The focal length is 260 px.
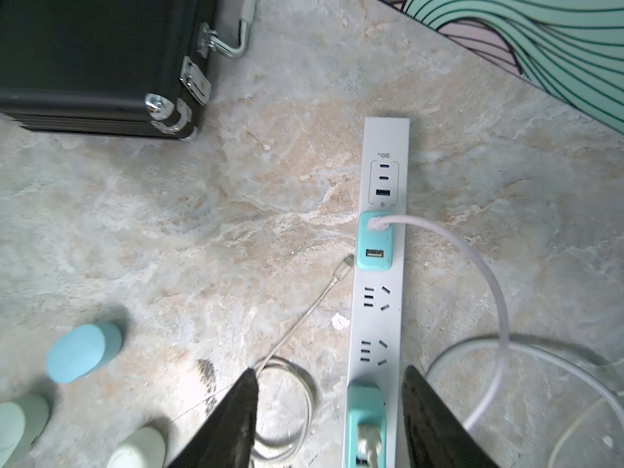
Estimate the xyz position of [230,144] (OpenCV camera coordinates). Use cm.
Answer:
(-9.1, -9.4, 30.0)

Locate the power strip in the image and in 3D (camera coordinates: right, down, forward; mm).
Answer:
[386,137], at (72, -86, 247)

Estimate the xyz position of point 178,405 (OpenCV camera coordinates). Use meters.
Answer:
(-0.130, 0.156, 0.264)

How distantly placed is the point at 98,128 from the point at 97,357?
21.8 cm

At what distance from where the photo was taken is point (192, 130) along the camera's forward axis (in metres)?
0.289

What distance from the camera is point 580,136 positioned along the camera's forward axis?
25.7 centimetres

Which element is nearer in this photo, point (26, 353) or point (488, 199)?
point (488, 199)

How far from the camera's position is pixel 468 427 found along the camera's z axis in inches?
8.97

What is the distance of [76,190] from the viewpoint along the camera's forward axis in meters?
0.313

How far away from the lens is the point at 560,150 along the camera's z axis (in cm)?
25.7

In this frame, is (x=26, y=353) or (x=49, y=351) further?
(x=26, y=353)

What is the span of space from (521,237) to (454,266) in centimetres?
7.0

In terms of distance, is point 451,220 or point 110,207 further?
point 110,207

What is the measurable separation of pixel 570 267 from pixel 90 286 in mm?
488

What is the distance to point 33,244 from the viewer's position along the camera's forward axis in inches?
12.15

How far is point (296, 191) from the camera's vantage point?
283 millimetres

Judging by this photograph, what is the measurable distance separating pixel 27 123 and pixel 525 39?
0.540m

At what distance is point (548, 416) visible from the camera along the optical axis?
0.739ft
